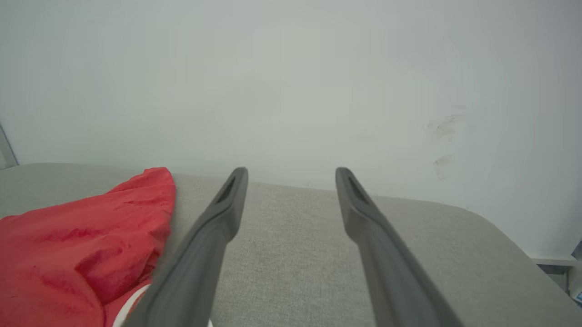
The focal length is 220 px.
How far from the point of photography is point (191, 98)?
605mm

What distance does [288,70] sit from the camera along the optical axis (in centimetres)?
54.7

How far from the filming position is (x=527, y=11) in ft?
1.430

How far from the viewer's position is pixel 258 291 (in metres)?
0.234

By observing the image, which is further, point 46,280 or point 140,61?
point 140,61

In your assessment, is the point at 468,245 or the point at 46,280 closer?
the point at 46,280

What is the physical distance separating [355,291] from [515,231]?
739 mm

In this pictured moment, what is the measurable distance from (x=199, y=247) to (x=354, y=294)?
22.9cm

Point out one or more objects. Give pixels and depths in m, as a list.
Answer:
- pale wall (291, 68): 0.544 m

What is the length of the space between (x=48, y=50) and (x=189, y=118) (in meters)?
0.468

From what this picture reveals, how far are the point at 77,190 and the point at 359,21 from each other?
0.670 metres

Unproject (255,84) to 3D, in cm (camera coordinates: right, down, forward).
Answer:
(-8.6, -19.9, 57.0)

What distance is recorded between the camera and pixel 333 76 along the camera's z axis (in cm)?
54.0

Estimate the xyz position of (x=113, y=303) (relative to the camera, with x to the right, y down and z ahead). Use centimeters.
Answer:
(-16.5, 13.4, 19.9)

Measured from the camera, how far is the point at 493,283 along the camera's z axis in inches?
10.21

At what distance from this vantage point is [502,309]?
22.8cm

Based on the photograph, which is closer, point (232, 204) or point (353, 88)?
point (232, 204)

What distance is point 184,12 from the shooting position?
1.725ft
